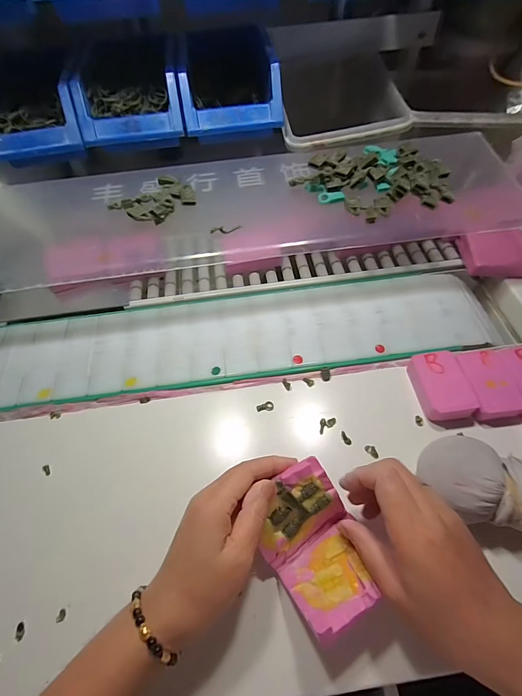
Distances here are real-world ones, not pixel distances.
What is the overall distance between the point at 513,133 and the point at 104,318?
604mm

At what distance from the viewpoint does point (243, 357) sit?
0.402 meters

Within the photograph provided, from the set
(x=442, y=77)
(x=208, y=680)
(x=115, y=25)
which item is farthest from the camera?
(x=442, y=77)

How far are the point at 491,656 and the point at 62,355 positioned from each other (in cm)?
45.0

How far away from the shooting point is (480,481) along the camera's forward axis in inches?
10.75

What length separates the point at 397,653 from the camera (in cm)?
26.0

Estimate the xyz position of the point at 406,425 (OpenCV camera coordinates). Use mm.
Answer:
(149, 79, 357)

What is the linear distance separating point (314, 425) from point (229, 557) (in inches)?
6.36

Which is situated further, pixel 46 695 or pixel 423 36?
pixel 423 36

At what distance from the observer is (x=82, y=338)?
0.421 meters

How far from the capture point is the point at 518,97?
1.522ft

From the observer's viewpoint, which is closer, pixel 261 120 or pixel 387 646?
pixel 387 646

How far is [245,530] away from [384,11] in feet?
2.470

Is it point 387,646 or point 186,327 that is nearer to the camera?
point 387,646

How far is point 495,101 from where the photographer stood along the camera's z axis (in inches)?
20.56

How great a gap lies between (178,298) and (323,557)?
0.339 metres

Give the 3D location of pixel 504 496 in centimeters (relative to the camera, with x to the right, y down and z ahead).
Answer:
(19.1, 11.7, 27.4)

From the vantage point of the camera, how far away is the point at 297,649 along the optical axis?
26.5 centimetres

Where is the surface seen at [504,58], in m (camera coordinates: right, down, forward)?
(0.337, -0.401, 0.482)

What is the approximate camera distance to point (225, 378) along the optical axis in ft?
1.284

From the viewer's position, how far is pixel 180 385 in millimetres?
387

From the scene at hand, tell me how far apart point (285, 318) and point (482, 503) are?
10.40 inches

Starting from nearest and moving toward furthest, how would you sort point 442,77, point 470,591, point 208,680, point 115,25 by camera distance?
point 470,591, point 208,680, point 115,25, point 442,77
